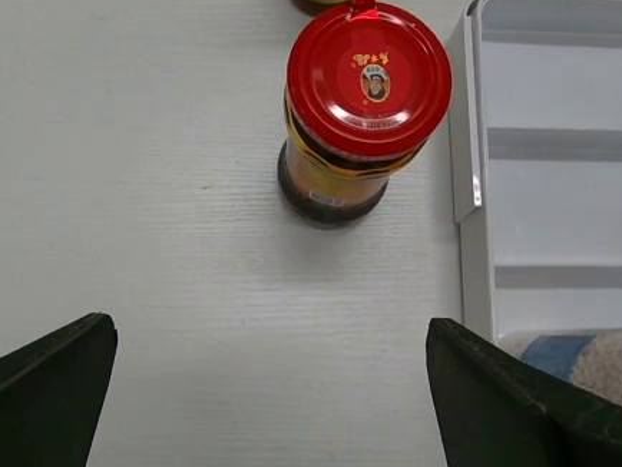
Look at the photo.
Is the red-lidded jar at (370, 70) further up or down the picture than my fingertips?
Up
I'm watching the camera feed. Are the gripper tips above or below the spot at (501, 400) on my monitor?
Above
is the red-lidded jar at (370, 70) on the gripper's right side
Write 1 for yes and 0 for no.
1
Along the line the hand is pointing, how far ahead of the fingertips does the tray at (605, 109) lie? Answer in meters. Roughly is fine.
Approx. 0.23 metres
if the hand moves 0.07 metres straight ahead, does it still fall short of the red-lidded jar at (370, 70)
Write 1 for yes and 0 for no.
1
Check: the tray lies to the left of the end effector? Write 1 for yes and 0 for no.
0
